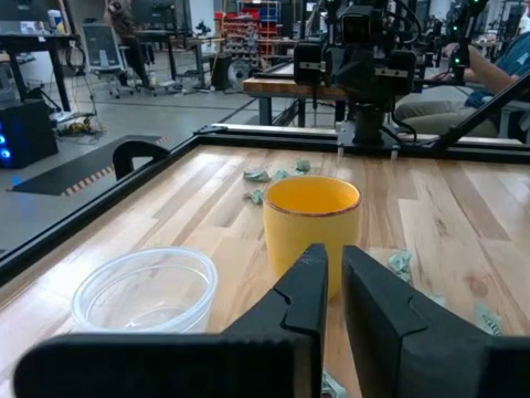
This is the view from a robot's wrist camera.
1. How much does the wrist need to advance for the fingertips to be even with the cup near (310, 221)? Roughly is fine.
16 cm
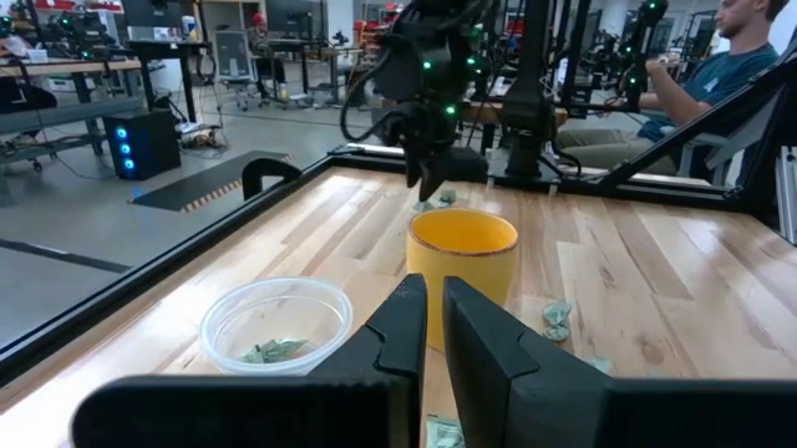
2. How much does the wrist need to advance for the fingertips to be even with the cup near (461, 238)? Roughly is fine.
23 cm
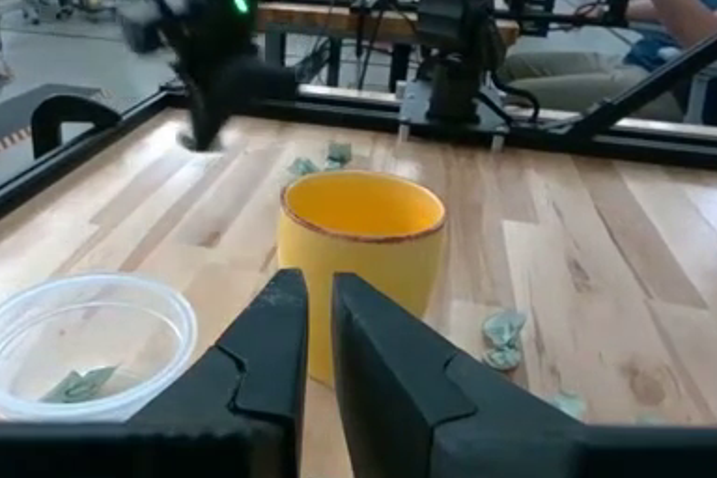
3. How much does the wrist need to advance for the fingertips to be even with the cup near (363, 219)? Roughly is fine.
23 cm
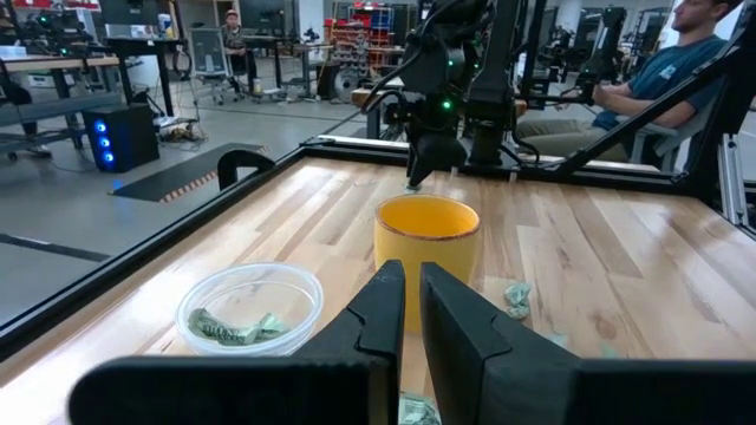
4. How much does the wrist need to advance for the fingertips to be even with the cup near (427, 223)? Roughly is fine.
23 cm
